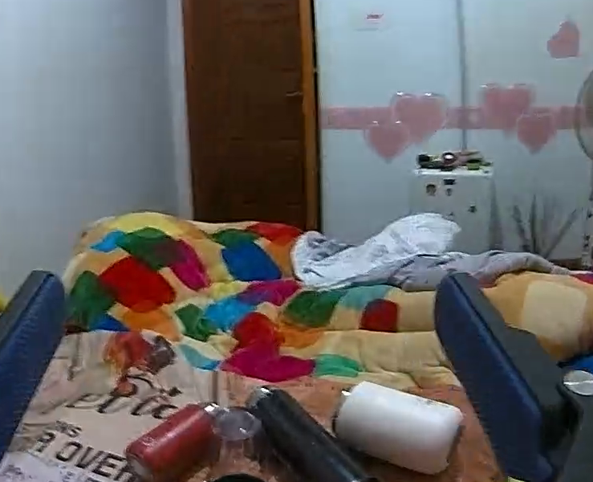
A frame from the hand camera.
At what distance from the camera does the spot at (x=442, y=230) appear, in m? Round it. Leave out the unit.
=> 1.3
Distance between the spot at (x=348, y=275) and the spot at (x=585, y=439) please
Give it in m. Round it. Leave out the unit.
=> 1.2
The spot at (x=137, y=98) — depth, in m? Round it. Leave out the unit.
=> 2.7
